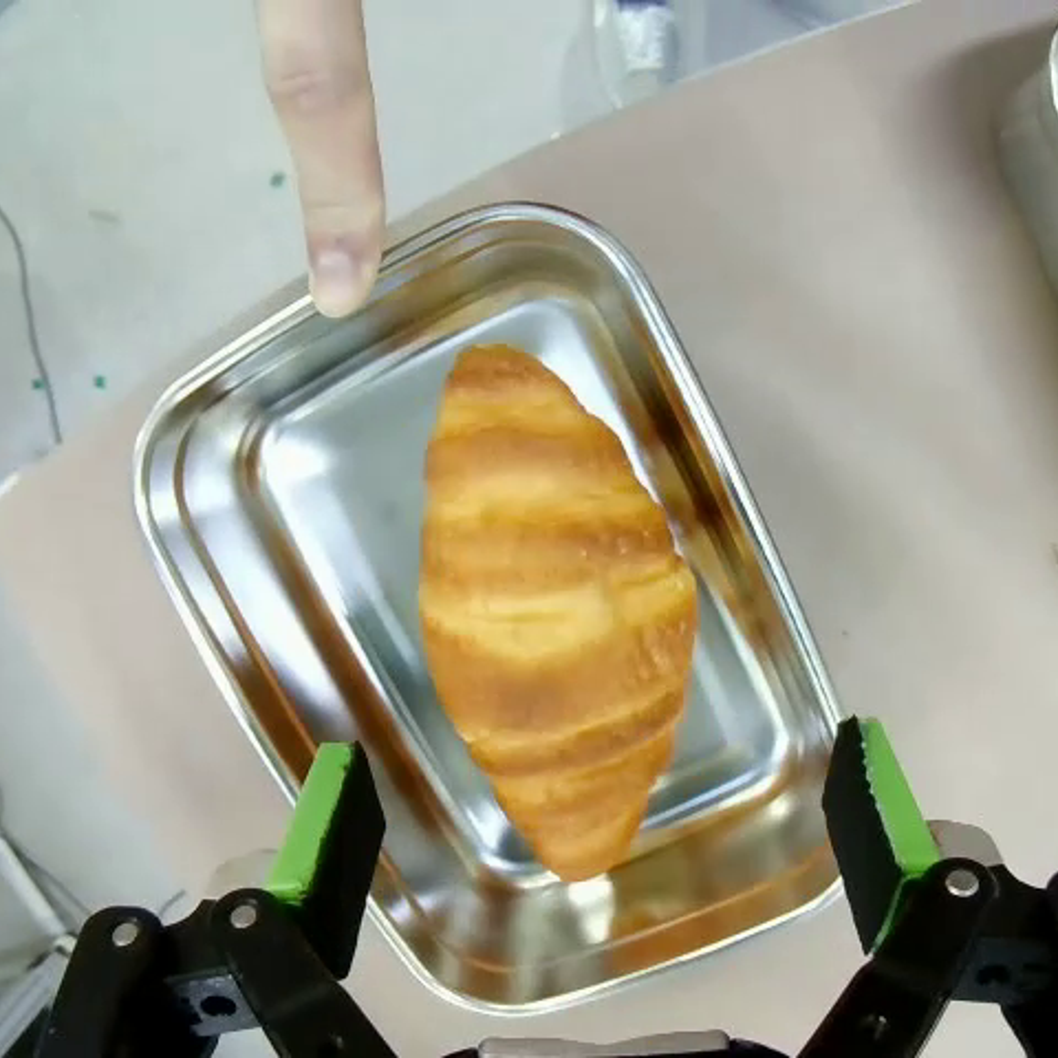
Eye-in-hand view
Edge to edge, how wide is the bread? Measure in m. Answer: 0.066 m.
